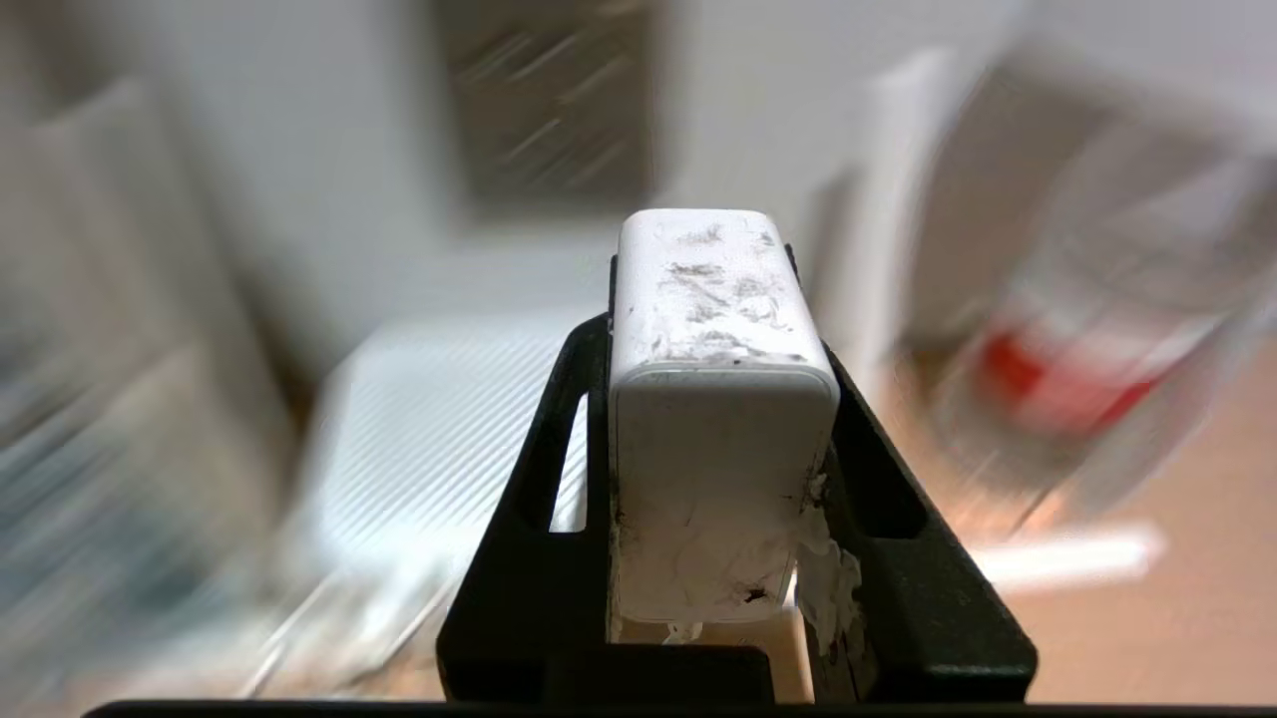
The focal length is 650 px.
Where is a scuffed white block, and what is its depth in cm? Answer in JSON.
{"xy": [718, 420], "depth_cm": 9.6}
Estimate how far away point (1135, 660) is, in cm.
26.4
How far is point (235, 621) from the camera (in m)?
0.253
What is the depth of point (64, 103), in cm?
22.6
